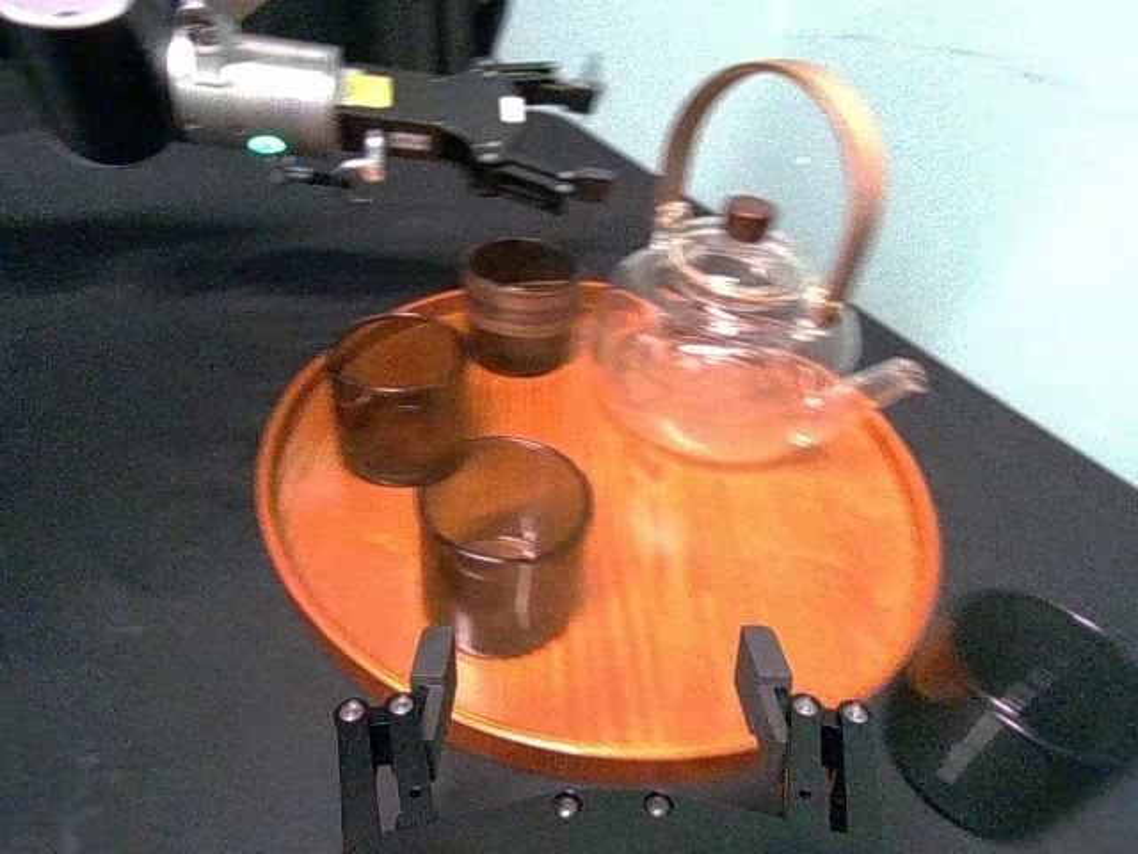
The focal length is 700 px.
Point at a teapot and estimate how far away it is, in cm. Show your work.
Location: (724, 346)
Opposite edges: (707, 82), (775, 457)
Apparent size = √((775 − 707)² + (457 − 82)²) = 381 px
Actual size ≈ 18.7 cm
Depth = focal length × actual size / apparent size = 700 × 18.7 / 381 = 34.4 cm
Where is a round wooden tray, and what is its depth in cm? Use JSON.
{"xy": [815, 547], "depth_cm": 33.5}
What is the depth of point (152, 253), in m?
0.50
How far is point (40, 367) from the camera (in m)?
0.39
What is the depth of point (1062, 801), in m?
0.22
